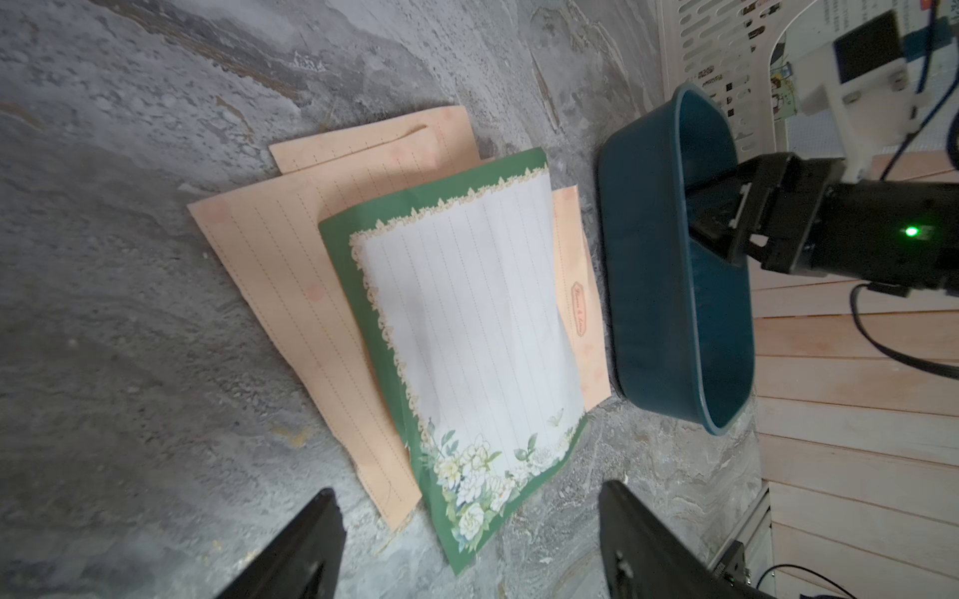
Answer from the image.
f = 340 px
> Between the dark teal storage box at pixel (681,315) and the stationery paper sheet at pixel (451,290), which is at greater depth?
the dark teal storage box
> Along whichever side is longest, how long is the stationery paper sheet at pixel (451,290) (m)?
approx. 0.165m
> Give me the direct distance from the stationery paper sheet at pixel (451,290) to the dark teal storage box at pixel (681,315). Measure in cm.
approx. 16.4cm
